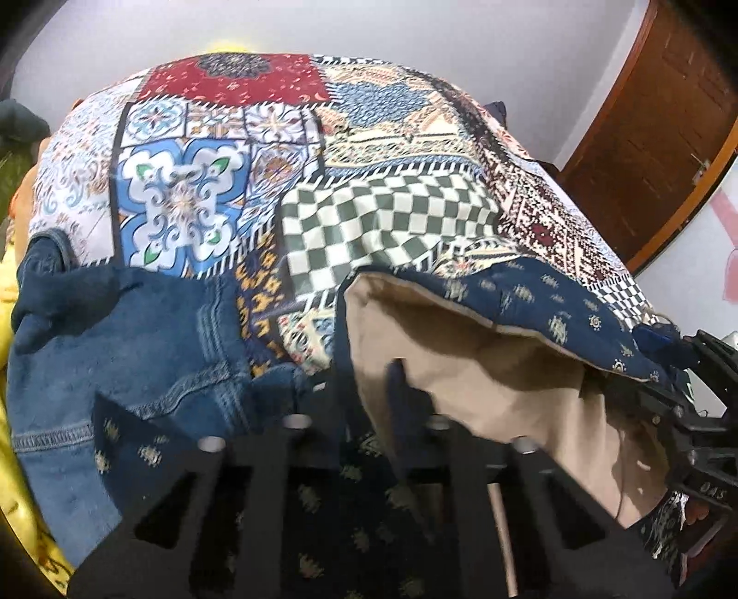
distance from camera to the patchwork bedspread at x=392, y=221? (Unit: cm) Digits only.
19
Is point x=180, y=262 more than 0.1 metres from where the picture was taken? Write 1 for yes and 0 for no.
1
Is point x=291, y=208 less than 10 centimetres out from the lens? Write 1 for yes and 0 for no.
0
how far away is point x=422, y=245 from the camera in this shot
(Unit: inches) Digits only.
8
